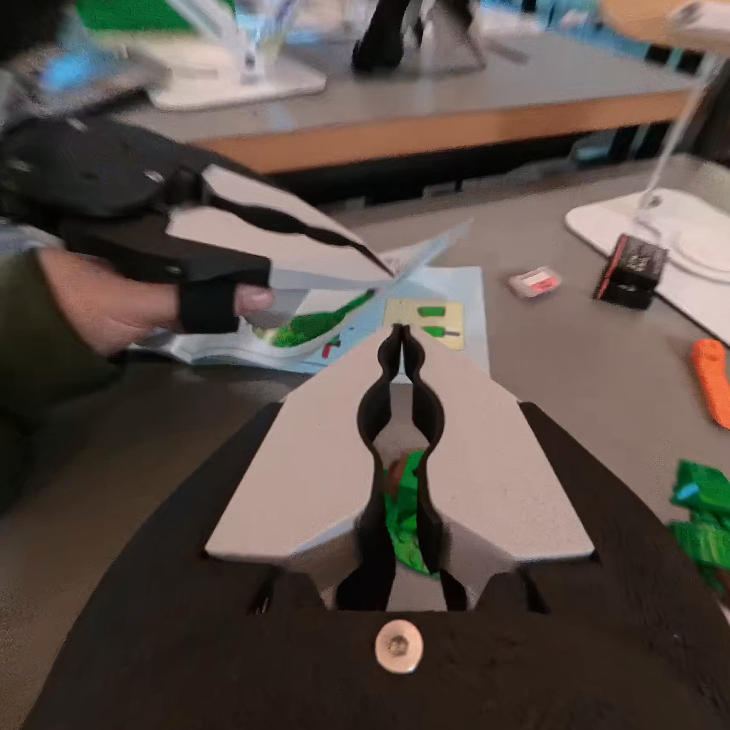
(1) Can you tell how far the surface at column 706, row 248 is from the camera?
A) 99.2 cm
B) 33.2 cm
C) 57.4 cm
D) 171.5 cm
Solution: B)
(2) Would the open booklet seen at column 443, row 297 be more than 60 cm from the camera in this shot?
A) Yes
B) No
Solution: B)
(3) Looking at this photo, would you say the surface at column 252, row 75 is nearer to the camera than the surface at column 424, row 674?
A) Yes
B) No
Solution: B)
(4) How far from the camera would you say the surface at column 514, row 274 is?
A) 33.6 cm
B) 17.7 cm
C) 120.5 cm
D) 63.6 cm
Solution: A)
(5) Does the surface at column 439, row 107 sit beyond the 20 cm mark from the camera?
A) No
B) Yes
Solution: B)
(6) From this vantage point, how far off is the surface at column 701, row 518?
A) 15.8 cm
B) 33.0 cm
Solution: A)
(7) Say the depth of the surface at column 300, row 568.
A) 10.5 cm
B) 26.7 cm
C) 6.6 cm
D) 16.8 cm
Solution: C)
